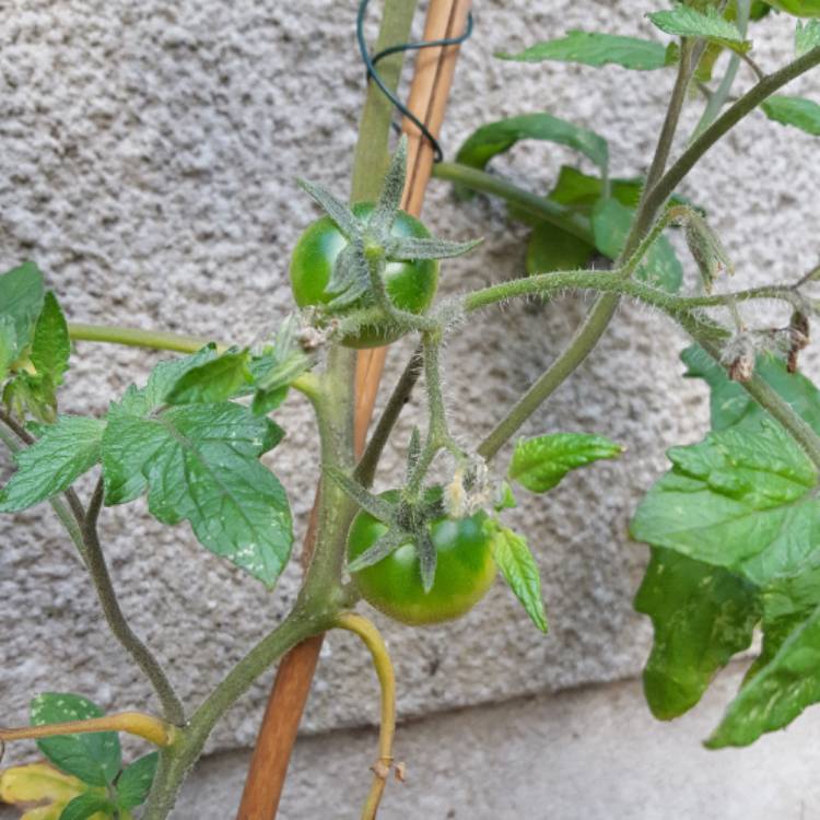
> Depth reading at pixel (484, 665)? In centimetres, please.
47.9
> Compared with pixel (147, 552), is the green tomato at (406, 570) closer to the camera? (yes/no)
Yes
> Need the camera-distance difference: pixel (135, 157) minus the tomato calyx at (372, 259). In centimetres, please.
12.9
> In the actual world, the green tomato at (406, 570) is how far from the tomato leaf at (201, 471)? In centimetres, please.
5.7
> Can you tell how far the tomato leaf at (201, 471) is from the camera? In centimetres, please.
29.7
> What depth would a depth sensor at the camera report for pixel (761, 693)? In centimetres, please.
30.1
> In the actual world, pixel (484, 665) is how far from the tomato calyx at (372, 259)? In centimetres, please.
22.7
